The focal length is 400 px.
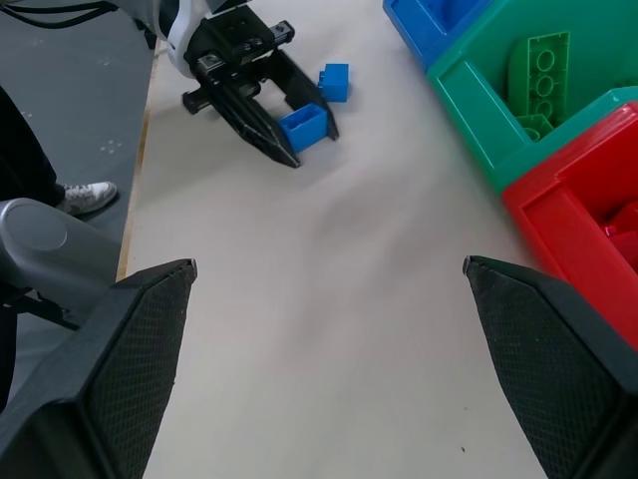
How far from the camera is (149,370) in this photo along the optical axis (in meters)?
0.072

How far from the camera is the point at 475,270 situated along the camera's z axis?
9.8 centimetres

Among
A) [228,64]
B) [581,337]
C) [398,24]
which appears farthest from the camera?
[398,24]

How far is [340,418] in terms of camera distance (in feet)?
0.566

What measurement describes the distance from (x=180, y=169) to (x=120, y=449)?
23.3 cm

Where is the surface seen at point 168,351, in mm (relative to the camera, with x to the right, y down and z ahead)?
(-31, 24, 83)

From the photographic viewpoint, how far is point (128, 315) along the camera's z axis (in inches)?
2.62

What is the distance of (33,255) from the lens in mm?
363

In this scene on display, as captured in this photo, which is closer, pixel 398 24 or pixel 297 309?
pixel 297 309

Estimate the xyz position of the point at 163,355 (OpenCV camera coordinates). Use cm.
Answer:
(-3.0, 2.4, 7.9)

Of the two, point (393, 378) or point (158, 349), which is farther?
point (393, 378)

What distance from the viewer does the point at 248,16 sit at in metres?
0.267

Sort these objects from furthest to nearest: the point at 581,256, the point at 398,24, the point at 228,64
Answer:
the point at 398,24, the point at 228,64, the point at 581,256

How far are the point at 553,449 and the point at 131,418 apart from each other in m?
0.072

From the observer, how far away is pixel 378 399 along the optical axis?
0.176 meters

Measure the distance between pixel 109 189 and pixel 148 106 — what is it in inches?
40.16

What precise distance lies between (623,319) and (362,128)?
0.652 feet

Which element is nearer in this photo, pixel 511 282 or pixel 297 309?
pixel 511 282

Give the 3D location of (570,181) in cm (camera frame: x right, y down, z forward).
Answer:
(12.3, -2.7, 18.7)

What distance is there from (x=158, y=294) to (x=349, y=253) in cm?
15.8

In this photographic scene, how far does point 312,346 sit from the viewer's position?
19.4 cm

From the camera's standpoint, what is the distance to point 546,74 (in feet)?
0.837

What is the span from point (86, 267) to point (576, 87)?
1.548ft
